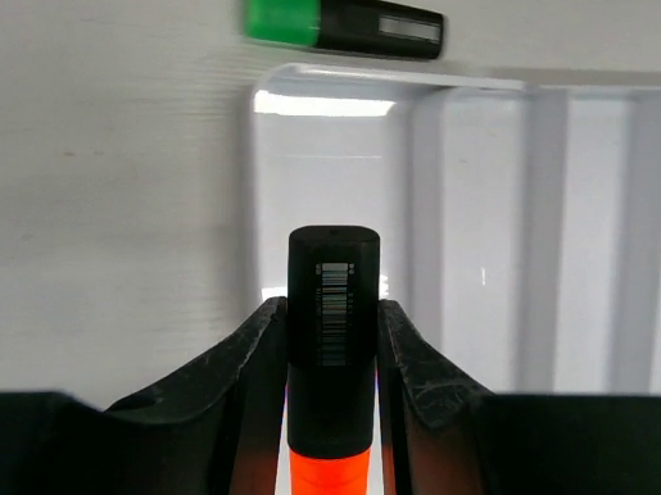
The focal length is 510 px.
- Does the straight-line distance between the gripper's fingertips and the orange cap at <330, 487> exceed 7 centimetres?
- nope
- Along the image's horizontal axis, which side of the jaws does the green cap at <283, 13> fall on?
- left
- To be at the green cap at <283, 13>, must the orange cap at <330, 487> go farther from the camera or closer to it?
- farther
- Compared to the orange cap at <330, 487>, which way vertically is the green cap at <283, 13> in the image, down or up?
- up
